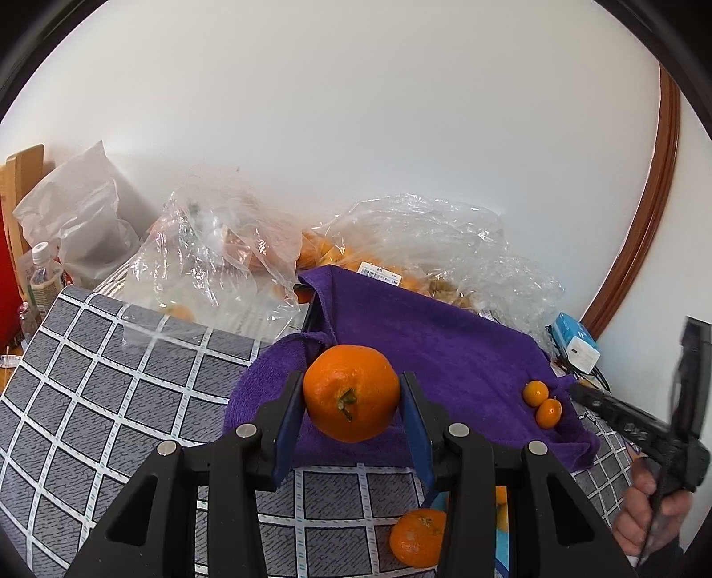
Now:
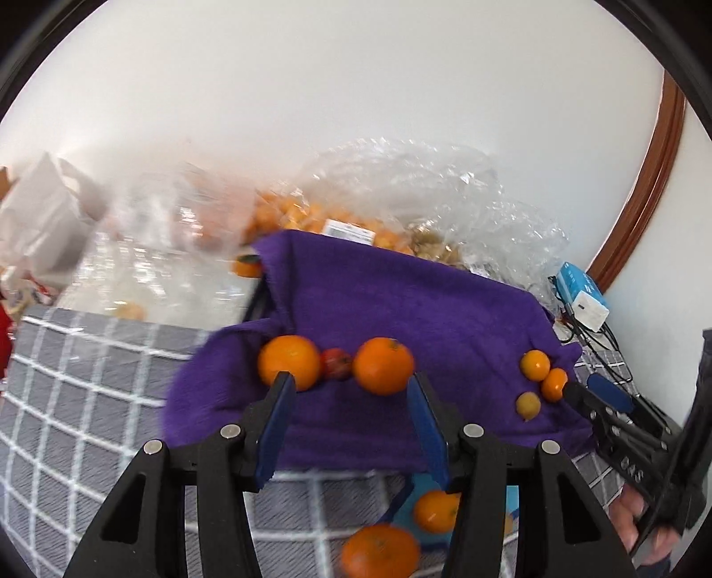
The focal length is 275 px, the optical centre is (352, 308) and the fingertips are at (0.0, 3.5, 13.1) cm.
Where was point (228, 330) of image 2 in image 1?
[293, 337]
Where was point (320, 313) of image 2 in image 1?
[357, 339]
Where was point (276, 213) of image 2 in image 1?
[315, 250]
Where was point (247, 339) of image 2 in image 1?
[308, 348]
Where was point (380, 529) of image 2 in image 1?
[424, 511]
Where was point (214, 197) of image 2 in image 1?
[266, 226]
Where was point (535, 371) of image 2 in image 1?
[535, 397]
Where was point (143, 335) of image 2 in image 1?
[197, 335]
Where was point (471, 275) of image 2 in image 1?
[480, 318]
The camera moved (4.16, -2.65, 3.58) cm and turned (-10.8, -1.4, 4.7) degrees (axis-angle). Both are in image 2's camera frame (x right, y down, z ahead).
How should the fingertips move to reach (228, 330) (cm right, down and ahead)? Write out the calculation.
In image 1: (293, 337)
Lens distortion: too large to triangulate
Estimated depth ≈ 15.7 cm
Right of the camera ≈ -7.6 cm
Down from the camera ≈ 1.3 cm
Offset = (right, down, depth) - fingertips = (-7.6, 1.3, 15.7) - (0.0, 3.5, 13.1) = (-7.6, -2.2, 2.6) cm
Between the fingers? no
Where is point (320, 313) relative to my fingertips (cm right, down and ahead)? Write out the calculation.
In image 1: (357, 339)
Lens distortion: small
Without the rotation = (357, 339) rotated by (10.8, 1.4, -4.7) degrees = (364, 286)
Disparity in x = 364 - 320 = 44 px
Pixels from centre = 364 - 352 = 12 px
Depth = (focal length · move right - pixels from centre · move ahead) / disparity = (275 · 4.16 - 12 · 3.58) / 44 = (1144 - 42.96) / 44 = 1101.04 / 44 = 25.0 cm
Right of the camera = (x - centre x) · depth / focal length = (320 - 352) · 25.0 / 275 = -2.9 cm
Down from the camera = (y - centre y) · depth / focal length = (313 - 308) · 25.0 / 275 = 0.5 cm
Offset = (right, down, depth) - fingertips = (-2.9, 0.5, 25.0) - (0.0, 3.5, 13.1) = (-2.9, -3.0, 11.9) cm
Between the fingers? no
